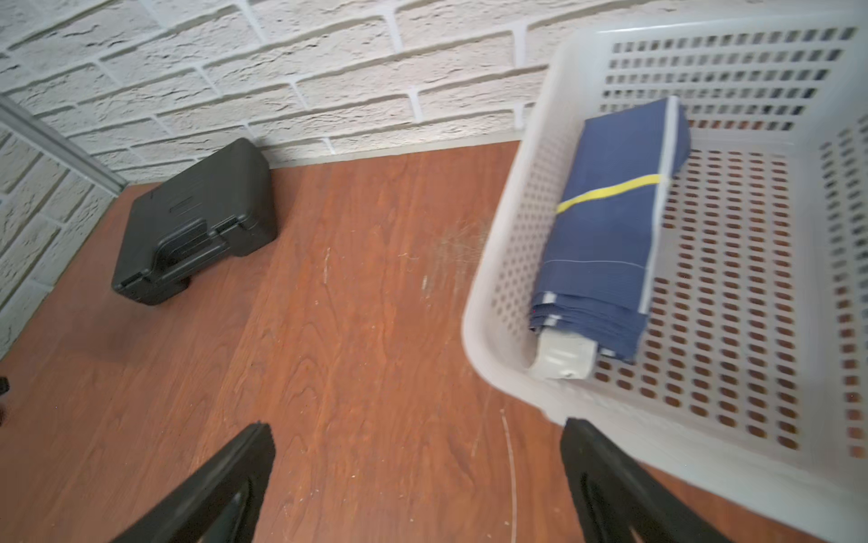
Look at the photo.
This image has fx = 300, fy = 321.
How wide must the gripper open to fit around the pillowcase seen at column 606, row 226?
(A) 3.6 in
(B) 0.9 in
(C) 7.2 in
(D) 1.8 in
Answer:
A
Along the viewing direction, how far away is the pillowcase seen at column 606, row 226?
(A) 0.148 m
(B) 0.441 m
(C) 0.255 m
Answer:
C
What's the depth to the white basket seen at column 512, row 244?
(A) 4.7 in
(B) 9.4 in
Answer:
B
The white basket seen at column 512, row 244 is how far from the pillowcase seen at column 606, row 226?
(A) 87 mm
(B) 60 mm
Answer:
A
